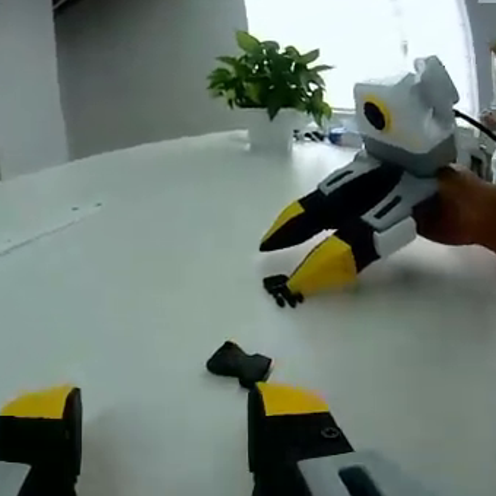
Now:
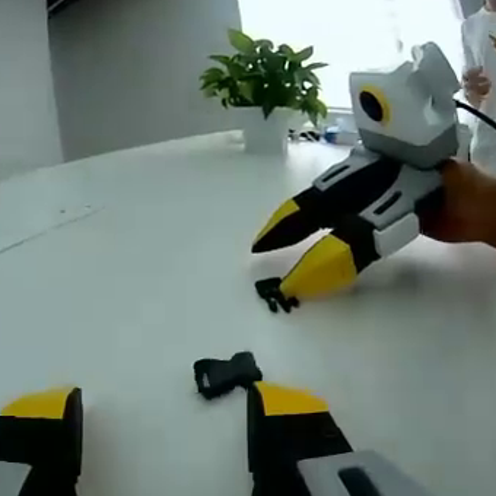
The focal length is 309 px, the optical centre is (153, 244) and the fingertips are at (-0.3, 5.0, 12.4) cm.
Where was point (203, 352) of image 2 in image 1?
[211, 344]
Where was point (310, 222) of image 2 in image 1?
[314, 224]
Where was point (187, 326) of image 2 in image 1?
[193, 322]
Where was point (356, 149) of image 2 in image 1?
[359, 155]
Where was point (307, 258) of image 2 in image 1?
[311, 258]
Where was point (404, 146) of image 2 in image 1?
[405, 154]
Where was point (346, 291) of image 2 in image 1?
[348, 289]
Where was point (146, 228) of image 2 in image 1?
[157, 226]
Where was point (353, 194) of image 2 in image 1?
[356, 198]
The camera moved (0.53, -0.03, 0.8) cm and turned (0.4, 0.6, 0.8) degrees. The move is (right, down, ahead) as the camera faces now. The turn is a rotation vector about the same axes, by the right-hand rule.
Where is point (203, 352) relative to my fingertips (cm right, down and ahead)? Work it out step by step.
Same point in image 1: (211, 344)
Lens distortion: small
With the camera's turn undone = (211, 344) rotated by (-0.4, -0.6, -0.8) degrees = (209, 345)
Shift in y = 345 - 352 = -7 px, too small to triangulate
Estimated depth ~ 15.4 cm
Right of the camera ~ 2.6 cm
Down from the camera ~ 5.7 cm
From the fingertips = (right, down, depth) - fingertips = (2.6, 5.7, 15.4) - (-0.3, 5.0, 12.4) = (2.9, 0.7, 3.0) cm
Between the fingers? no
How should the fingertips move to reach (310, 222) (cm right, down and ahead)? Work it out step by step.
Same point in image 1: (314, 224)
Lens distortion: too large to triangulate
Estimated depth ~ 21.4 cm
Right of the camera ~ 11.9 cm
Down from the camera ~ -1.7 cm
From the fingertips = (right, down, depth) - fingertips = (11.9, -1.7, 21.4) - (-0.3, 5.0, 12.4) = (12.2, -6.7, 9.0) cm
Between the fingers? no
